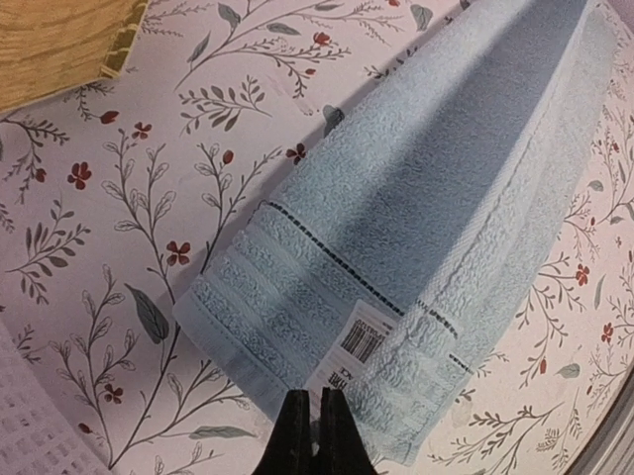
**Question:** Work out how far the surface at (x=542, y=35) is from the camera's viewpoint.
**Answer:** Roughly 8 in from the viewpoint.

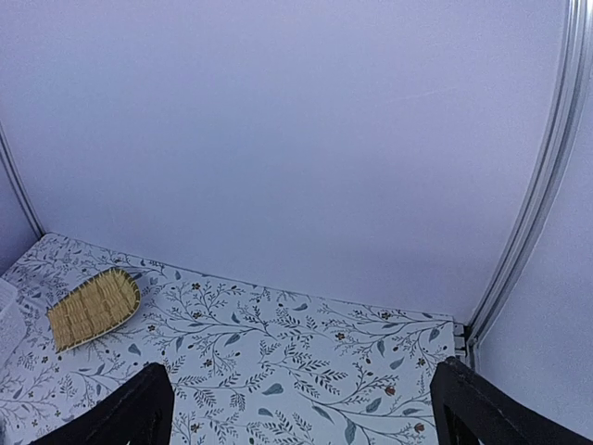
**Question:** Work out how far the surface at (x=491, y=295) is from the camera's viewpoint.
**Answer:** Roughly 17 in from the viewpoint.

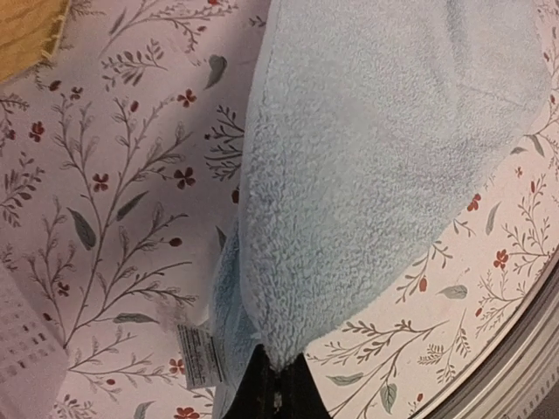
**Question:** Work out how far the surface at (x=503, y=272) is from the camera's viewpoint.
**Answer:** Roughly 8 in from the viewpoint.

